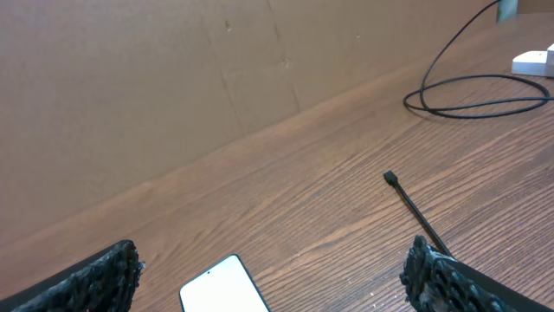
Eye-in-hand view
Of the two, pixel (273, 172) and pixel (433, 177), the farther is pixel (273, 172).
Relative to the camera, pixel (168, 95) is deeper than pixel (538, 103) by 14.1 cm.
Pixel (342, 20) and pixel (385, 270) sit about 56.9 cm from each other.
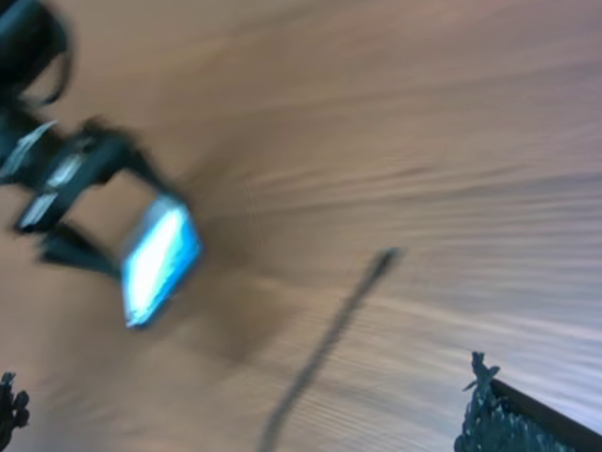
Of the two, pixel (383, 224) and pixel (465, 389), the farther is pixel (383, 224).
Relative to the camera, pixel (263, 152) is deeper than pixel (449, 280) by 16.6 cm.
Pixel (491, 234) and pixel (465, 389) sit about 11.5 cm from each other.
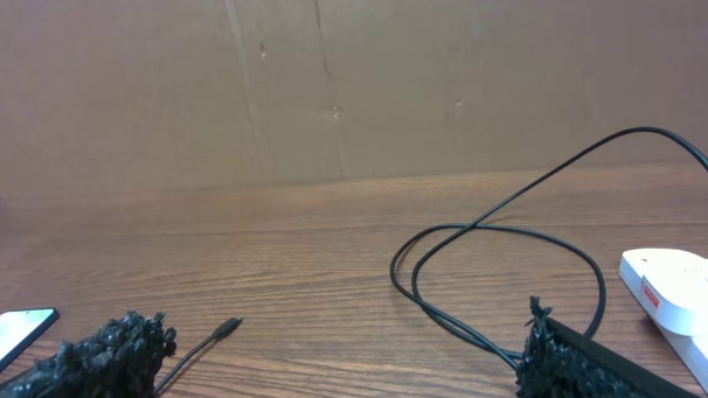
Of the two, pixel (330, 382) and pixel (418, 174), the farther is pixel (418, 174).
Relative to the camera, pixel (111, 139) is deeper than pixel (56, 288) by 23.8 cm.
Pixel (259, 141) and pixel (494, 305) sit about 47.1 cm from each other.
